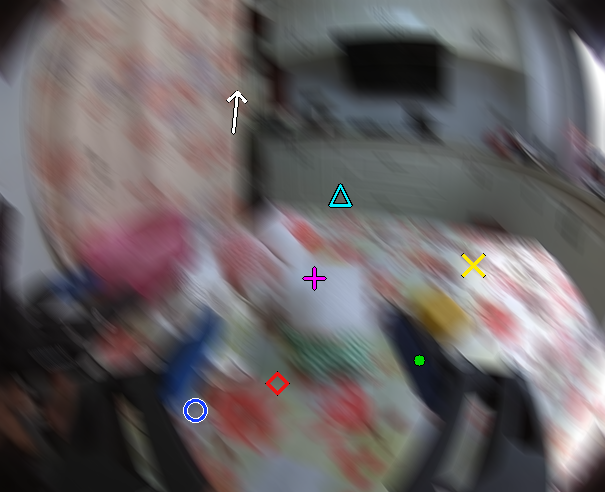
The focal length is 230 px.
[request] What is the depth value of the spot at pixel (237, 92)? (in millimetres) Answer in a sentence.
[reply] From the lens, the spot at pixel (237, 92) is about 659 mm away.
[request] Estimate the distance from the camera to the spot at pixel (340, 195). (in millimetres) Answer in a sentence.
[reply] Measured from the camera, the spot at pixel (340, 195) is 1847 mm away.
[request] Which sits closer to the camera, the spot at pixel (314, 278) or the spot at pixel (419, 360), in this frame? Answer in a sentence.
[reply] Of the spot at pixel (314, 278) and the spot at pixel (419, 360), the camera is closer to the spot at pixel (419, 360).
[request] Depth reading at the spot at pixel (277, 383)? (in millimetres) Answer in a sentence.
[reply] The spot at pixel (277, 383) is at a depth of 207 mm.
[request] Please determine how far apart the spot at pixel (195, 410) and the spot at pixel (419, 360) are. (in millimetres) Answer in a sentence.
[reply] distance from the spot at pixel (195, 410) to the spot at pixel (419, 360) is roughly 216 mm
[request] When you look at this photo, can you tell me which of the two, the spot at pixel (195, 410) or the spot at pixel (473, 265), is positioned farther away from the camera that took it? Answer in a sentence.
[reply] Given the spot at pixel (195, 410) and the spot at pixel (473, 265), the farther one from the lens is the spot at pixel (473, 265).
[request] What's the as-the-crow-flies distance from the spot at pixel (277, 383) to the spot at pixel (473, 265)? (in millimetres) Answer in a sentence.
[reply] The real-world distance between the spot at pixel (277, 383) and the spot at pixel (473, 265) is approximately 385 mm.
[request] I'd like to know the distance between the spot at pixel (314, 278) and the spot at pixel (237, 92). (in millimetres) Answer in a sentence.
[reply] distance from the spot at pixel (314, 278) to the spot at pixel (237, 92) is roughly 775 mm
